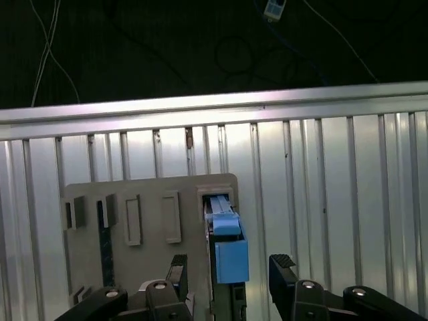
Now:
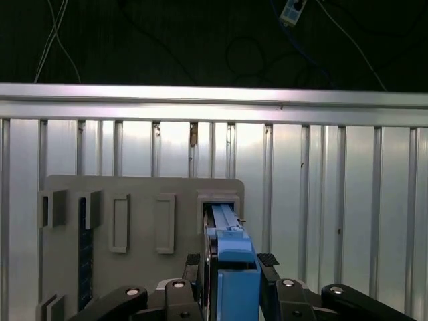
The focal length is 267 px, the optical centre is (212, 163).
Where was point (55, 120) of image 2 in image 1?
[67, 136]
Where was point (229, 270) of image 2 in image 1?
[223, 242]
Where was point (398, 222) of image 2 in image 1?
[375, 198]
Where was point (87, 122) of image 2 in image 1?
[95, 135]
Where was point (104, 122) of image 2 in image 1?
[110, 134]
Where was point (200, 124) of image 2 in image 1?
[194, 128]
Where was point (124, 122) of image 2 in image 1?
[128, 132]
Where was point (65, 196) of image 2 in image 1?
[84, 201]
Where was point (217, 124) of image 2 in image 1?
[208, 127]
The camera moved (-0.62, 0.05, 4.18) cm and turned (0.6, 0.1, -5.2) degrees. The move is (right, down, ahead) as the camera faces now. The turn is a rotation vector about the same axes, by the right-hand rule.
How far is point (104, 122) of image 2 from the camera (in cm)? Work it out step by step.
Match in image 1: (110, 134)
Lens distortion: small
Corrected for the turn = (110, 134) rotated by (-0.6, -0.1, 5.2) degrees = (113, 128)
Parallax in x = 113 - 104 = 9 px, too small to triangulate
Depth by eye ≈ 28.1 cm
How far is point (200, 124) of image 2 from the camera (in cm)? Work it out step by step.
Match in image 1: (194, 128)
Lens distortion: small
Corrected for the turn = (194, 128) rotated by (-0.6, -0.1, 5.2) degrees = (197, 129)
Parallax in y = 129 - 124 = 5 px, too small to triangulate
Depth by eye ≈ 28.4 cm
